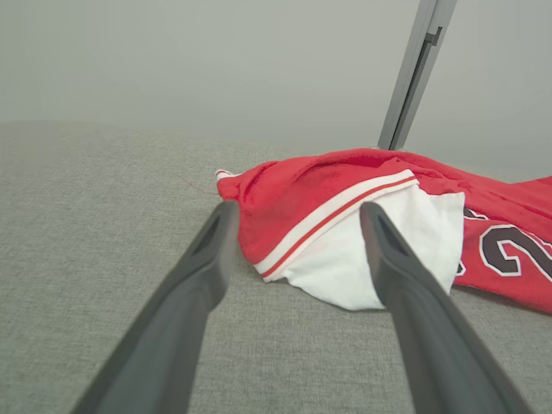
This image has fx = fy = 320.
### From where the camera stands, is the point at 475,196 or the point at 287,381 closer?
the point at 287,381

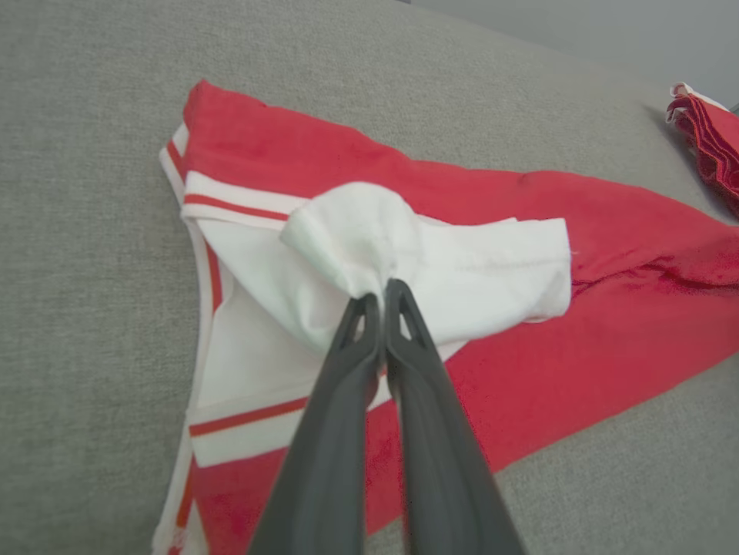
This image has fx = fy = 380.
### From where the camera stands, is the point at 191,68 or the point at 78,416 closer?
the point at 78,416

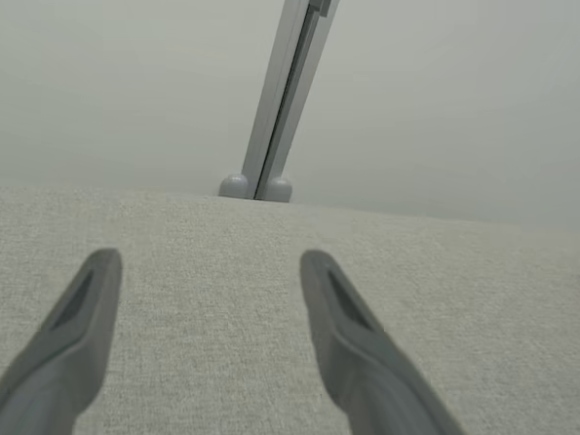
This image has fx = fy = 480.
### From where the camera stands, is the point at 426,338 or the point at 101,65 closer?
the point at 426,338

